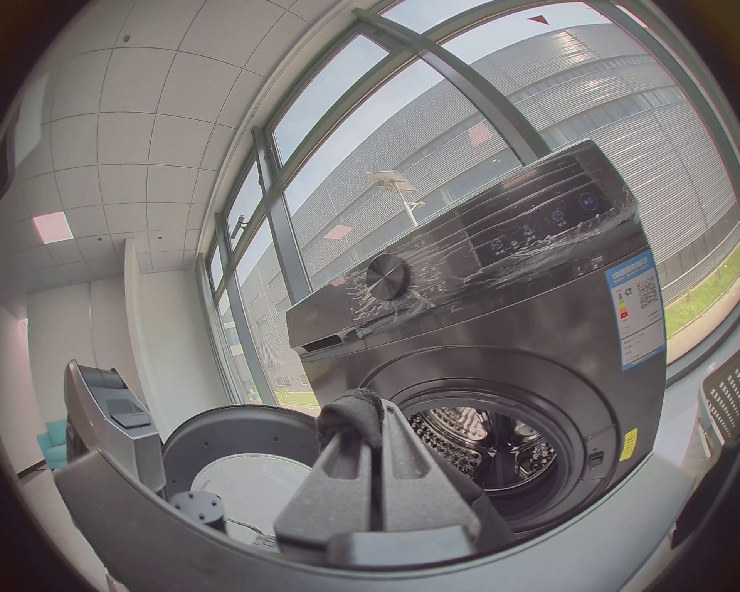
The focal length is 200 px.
**How far away from the viewer does pixel 535,378 sit (centimeters)? No need to be exact.**
18 centimeters from the camera.

**What distance separates pixel 350,252 from the camera (centimeters)? No need to be exact.**
119 centimeters from the camera.

**Check which of pixel 555,275 and pixel 448,179 is farther from the camera.**
Pixel 448,179 is more distant.

